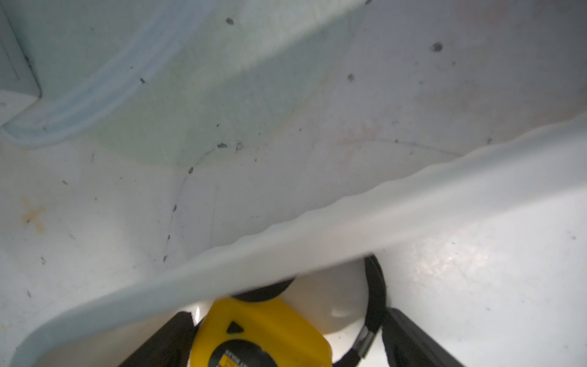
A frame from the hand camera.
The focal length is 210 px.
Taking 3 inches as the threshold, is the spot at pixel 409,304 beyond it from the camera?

yes

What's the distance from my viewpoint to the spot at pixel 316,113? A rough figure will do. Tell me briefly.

Looks like 3 inches.

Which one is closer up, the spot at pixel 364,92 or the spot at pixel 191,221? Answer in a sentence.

Pretty sure it's the spot at pixel 364,92.

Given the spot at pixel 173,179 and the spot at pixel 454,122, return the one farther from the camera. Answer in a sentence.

The spot at pixel 173,179 is the more distant one.

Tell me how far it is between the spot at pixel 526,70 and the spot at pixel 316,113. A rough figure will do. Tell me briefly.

approx 3 inches

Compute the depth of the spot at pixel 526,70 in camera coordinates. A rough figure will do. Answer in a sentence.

That's 3 inches.

